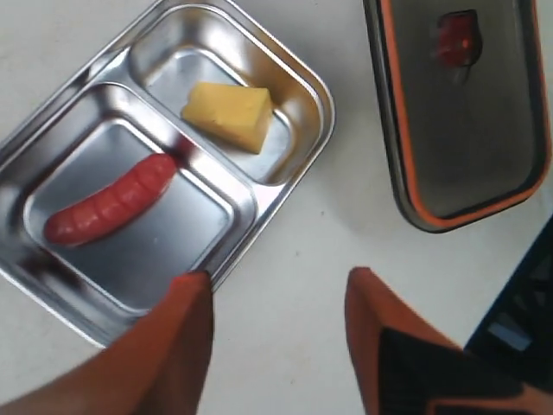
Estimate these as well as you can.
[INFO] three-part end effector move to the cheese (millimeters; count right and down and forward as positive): (-31, -15, +207)
